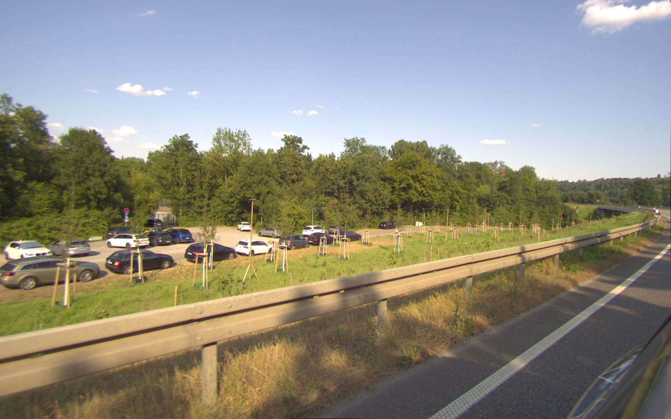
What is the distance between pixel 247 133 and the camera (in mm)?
67461

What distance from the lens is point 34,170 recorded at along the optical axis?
159 feet

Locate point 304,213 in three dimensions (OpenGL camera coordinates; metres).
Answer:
(-4.14, -1.13, -53.72)

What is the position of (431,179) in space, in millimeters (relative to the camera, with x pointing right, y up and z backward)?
(22880, 5710, -79029)

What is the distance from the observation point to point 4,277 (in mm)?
18329

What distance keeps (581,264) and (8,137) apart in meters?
46.9

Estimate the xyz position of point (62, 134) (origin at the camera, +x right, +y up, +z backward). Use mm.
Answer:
(-32375, 8242, -41814)

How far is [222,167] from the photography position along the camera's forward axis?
64293mm

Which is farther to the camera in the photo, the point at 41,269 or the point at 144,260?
the point at 144,260

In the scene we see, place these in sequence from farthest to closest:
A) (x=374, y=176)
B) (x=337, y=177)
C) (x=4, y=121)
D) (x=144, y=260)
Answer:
(x=374, y=176) > (x=337, y=177) > (x=4, y=121) > (x=144, y=260)

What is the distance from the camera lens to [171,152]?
59.7 meters

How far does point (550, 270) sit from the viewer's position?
25.5 feet

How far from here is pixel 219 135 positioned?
64476 millimetres

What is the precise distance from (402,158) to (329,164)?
24496mm

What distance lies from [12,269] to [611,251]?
87.8ft

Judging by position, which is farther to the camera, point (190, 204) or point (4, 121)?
point (190, 204)

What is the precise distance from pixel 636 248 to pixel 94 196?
49327mm

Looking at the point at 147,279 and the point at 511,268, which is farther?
the point at 147,279

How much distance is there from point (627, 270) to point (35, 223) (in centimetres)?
4588

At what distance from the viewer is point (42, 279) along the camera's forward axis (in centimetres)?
1933

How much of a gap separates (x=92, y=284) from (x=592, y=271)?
2394 centimetres

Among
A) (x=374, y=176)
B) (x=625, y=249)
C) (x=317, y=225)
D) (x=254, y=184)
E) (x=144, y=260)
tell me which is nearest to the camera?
(x=625, y=249)

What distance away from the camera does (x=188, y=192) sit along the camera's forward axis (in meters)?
61.9
